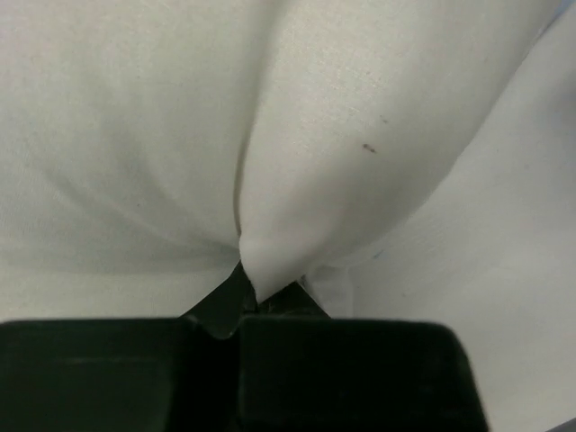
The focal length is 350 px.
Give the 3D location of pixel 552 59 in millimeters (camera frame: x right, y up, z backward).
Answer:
(165, 97, -213)

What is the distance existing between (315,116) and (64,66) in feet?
0.48

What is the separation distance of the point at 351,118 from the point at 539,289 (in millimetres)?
169

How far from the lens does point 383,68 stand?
0.20 meters

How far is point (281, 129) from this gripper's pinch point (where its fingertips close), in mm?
80

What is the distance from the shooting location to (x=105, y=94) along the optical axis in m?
0.20

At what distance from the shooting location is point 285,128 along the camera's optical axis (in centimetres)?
19.3

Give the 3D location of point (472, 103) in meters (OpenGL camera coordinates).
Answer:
(0.118, 0.072, -0.216)

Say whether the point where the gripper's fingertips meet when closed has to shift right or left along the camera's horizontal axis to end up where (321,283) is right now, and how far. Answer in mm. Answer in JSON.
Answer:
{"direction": "right", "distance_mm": 32}

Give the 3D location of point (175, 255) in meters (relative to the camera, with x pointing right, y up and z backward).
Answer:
(-0.068, -0.023, -0.227)

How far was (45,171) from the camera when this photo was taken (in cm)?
20.7

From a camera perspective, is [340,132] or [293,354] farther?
[340,132]

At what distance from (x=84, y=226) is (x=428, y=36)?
23.4 centimetres

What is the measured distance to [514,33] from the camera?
20.7cm

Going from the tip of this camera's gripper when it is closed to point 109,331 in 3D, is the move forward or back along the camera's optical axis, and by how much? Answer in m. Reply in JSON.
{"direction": "back", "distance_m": 0.115}

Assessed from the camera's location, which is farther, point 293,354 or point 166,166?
point 166,166

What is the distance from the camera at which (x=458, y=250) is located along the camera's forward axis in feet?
0.76

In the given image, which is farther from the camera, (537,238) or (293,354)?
(537,238)

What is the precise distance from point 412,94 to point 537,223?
0.388 ft

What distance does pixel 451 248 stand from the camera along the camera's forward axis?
0.23m

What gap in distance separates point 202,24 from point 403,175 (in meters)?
0.14

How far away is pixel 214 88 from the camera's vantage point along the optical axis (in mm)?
199

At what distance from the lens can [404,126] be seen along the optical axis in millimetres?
205

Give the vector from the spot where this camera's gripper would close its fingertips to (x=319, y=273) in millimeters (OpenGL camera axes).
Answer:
(31, -19, -87)

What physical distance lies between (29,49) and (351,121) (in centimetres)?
18.7
